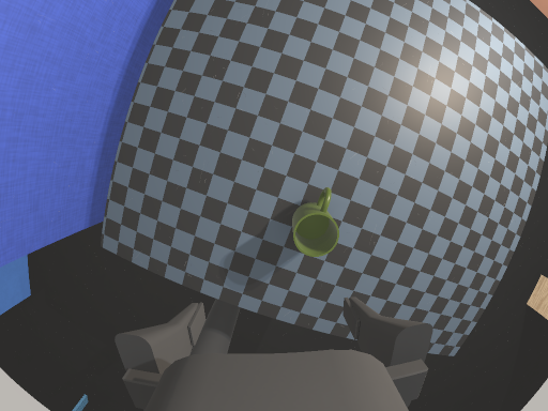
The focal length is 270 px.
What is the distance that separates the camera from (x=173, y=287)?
5.133 feet

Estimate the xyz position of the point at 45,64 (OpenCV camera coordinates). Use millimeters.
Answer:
(-375, -231, 280)

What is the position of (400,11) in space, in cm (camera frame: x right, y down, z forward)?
(25.5, -39.1, 39.5)

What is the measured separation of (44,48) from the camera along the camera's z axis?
0.855ft

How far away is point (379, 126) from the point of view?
0.445 metres

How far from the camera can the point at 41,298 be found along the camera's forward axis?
1.694 meters

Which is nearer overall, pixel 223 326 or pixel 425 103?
pixel 425 103

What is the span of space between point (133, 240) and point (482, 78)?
32.75 inches

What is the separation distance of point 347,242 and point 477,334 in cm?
212.9

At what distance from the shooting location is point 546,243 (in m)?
1.398

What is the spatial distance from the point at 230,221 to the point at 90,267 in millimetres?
1708

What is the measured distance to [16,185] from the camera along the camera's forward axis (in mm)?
310

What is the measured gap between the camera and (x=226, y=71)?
0.438m

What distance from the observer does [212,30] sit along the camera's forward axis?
422 millimetres

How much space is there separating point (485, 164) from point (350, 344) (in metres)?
1.545

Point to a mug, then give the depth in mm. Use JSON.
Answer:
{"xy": [315, 227], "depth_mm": 481}

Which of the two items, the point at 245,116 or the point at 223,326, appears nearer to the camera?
the point at 245,116

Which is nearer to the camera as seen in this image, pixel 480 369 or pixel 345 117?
pixel 345 117
